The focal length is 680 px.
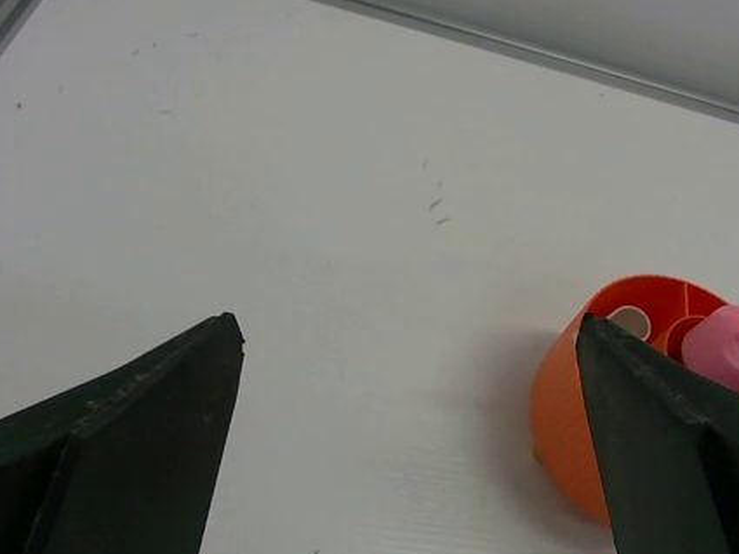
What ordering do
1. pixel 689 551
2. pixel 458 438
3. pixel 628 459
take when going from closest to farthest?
pixel 689 551
pixel 628 459
pixel 458 438

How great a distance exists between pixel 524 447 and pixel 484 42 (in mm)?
424

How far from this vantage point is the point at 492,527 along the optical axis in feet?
1.348

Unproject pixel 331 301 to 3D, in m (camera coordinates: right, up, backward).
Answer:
(-0.025, -0.016, -0.476)

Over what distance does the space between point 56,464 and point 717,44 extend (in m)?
0.785

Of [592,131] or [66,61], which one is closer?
[66,61]

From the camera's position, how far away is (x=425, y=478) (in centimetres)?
42.0

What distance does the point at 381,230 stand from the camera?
1.697ft

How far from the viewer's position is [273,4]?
2.087ft

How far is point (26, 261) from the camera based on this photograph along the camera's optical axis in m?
0.452

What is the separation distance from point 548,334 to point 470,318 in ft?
0.198

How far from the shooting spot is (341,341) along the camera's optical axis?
18.13 inches

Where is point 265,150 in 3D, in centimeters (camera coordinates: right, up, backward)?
(-8.0, 9.9, -53.9)

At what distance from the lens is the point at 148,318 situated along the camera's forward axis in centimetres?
44.5

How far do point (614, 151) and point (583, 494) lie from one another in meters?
0.345

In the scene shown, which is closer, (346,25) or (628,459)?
(628,459)

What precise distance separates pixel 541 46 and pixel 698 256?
0.979 feet

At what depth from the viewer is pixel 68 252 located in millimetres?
460

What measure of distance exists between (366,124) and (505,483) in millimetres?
311

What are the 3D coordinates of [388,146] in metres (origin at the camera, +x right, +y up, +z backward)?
(0.017, 0.109, -0.565)

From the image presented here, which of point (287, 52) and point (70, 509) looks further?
point (287, 52)

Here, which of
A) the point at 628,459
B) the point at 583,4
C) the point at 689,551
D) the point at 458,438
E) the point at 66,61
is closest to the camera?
the point at 689,551

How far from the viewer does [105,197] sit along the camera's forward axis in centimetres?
48.8
